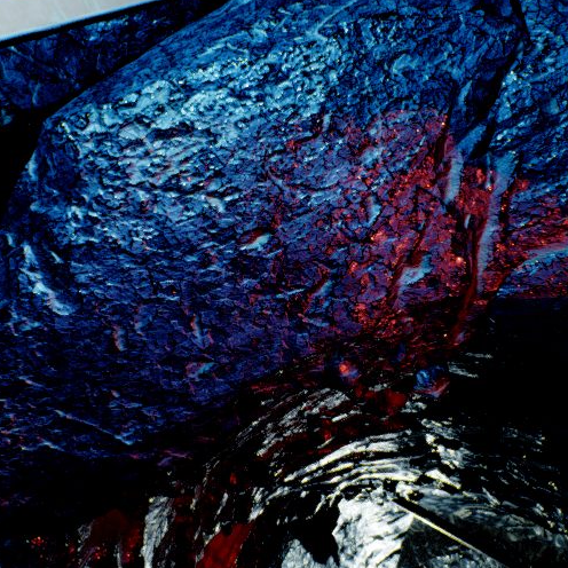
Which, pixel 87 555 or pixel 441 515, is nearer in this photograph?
pixel 87 555

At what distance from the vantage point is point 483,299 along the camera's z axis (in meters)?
1.91

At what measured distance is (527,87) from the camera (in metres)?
1.58

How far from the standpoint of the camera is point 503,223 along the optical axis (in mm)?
1782

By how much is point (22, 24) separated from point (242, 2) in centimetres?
92

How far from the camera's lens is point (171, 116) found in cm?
152

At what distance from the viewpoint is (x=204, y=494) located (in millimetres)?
3460

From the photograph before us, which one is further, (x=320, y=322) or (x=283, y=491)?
(x=283, y=491)

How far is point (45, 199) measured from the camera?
165 centimetres

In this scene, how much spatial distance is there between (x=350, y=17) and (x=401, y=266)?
3.47 feet

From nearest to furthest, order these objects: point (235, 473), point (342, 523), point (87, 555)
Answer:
point (87, 555)
point (235, 473)
point (342, 523)

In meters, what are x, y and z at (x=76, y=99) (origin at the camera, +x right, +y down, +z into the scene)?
(-0.87, -0.78, 1.63)

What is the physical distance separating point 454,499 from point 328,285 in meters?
10.8

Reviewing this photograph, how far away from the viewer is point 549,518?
417 cm

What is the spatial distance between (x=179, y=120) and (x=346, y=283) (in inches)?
39.4

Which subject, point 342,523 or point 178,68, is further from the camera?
point 342,523

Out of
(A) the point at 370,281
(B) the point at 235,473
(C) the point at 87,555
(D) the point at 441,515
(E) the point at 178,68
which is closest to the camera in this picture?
(E) the point at 178,68

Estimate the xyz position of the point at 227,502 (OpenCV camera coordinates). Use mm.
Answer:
(-557, 2182, 3612)

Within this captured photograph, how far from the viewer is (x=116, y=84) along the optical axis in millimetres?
1567

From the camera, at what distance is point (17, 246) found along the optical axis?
1.72 meters

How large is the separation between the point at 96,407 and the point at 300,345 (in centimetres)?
108

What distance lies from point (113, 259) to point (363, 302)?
3.84 feet

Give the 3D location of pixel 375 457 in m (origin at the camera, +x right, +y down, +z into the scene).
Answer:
(1.02, 1.94, 3.96)
